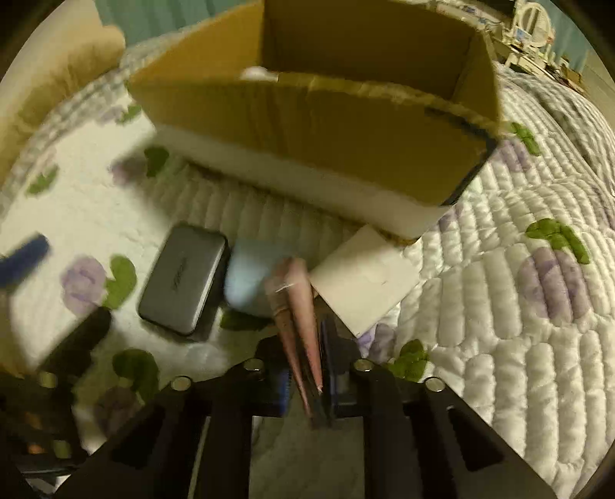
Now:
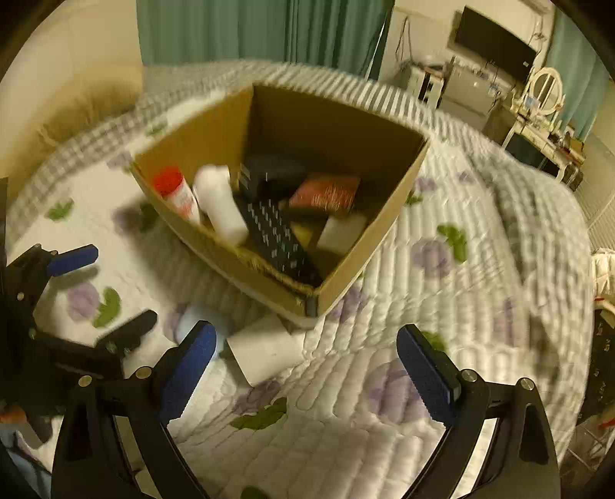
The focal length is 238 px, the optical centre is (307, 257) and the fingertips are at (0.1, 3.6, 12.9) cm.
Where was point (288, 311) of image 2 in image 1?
[413, 201]
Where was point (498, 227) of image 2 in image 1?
[554, 125]
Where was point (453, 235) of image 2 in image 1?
[519, 132]
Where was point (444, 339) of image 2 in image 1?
[565, 224]
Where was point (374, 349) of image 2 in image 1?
[502, 248]
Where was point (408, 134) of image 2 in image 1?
[459, 28]
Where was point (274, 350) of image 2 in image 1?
[382, 276]
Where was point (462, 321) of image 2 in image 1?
[570, 206]
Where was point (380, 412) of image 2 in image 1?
[550, 315]
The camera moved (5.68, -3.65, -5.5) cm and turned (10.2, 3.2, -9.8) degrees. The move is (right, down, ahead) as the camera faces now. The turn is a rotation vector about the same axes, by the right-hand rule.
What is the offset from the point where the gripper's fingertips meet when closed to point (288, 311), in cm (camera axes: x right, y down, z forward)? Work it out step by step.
Same point in image 1: (413, 201)
Lens distortion: small
Corrected for the turn = (413, 201) rotated by (-10.2, -3.2, 9.8) degrees = (400, 262)
Parallax in x = 400 − 288 = 112 px
Pixels from centre = 400 − 307 = 93 px
Depth = (focal length × move right − pixels from centre × move ahead) ÷ parallax = (238 × 5.68 − 93 × (-5.5)) ÷ 112 = (1351.84 − (-511.5)) ÷ 112 = 1863.34 ÷ 112 = 16.6 cm
Right of the camera = (x − centre x) × depth ÷ focal length = (288 − 307) × 16.6 ÷ 238 = -1.3 cm
Down from the camera = (y − centre y) × depth ÷ focal length = (311 − 257) × 16.6 ÷ 238 = 3.8 cm
Offset = (right, down, depth) − fingertips = (-1.3, 3.8, 16.6) − (0.1, 3.6, 12.9) = (-1.4, 0.2, 3.7) cm
Between the fingers? no
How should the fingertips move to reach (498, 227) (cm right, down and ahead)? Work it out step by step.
Same point in image 1: (554, 125)
Lens distortion: too large to triangulate
Estimated depth ≈ 19.1 cm
Right of the camera ≈ 20.5 cm
Down from the camera ≈ -3.2 cm
Offset = (right, down, depth) − fingertips = (20.5, -3.2, 19.1) − (0.1, 3.6, 12.9) = (20.4, -6.8, 6.2) cm
Between the fingers? no
